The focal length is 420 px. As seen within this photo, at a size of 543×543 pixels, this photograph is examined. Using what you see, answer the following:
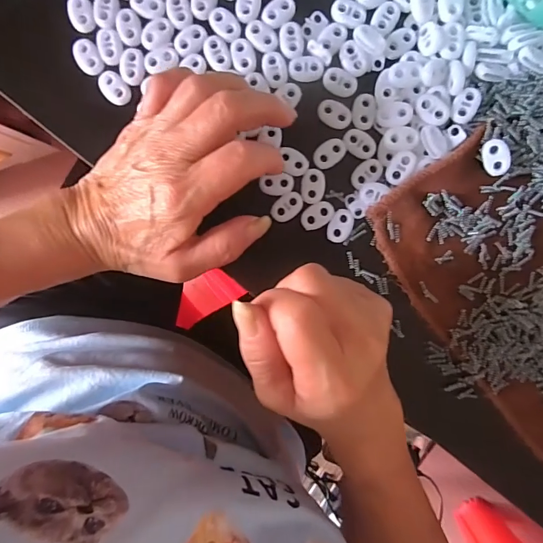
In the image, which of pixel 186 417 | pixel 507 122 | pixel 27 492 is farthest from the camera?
pixel 186 417

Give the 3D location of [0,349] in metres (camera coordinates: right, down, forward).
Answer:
(-0.236, 0.068, 0.363)

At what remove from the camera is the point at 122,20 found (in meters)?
0.27

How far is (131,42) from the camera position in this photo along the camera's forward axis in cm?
27.2

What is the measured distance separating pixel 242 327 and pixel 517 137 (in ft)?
0.72

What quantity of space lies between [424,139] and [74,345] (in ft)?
1.07

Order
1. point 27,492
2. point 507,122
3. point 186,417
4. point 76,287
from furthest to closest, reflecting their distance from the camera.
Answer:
1. point 76,287
2. point 186,417
3. point 507,122
4. point 27,492

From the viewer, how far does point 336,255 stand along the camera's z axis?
0.28 metres

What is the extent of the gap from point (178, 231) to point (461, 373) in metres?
0.21

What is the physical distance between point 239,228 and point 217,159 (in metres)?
0.04

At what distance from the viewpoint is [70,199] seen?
0.829ft

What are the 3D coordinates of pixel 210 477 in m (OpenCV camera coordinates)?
(-0.036, 0.122, 0.247)

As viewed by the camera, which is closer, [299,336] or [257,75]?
[299,336]

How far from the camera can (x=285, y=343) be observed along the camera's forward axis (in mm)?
195

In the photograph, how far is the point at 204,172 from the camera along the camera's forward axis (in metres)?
0.22

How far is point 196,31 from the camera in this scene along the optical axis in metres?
0.27

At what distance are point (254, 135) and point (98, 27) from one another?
0.403 feet

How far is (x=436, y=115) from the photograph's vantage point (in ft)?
0.89

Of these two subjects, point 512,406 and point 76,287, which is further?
point 76,287

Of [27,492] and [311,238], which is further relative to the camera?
[311,238]

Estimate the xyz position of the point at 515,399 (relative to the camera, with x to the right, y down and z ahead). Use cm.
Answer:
(16.8, 8.9, 28.8)

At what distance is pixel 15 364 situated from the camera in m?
0.35

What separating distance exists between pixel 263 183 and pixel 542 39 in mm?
198
